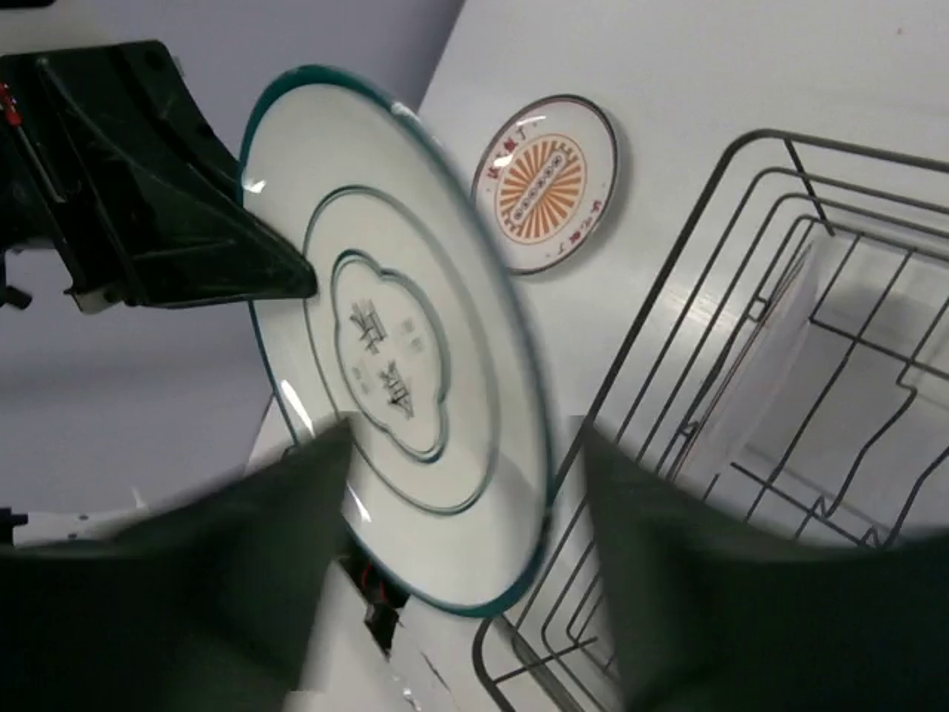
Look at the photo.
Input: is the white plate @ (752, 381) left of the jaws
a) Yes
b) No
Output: b)
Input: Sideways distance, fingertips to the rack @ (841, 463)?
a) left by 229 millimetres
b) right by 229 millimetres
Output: b)
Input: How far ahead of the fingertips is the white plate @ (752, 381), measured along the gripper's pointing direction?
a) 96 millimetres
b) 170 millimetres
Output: b)
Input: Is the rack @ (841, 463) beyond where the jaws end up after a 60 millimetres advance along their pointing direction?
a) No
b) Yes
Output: b)
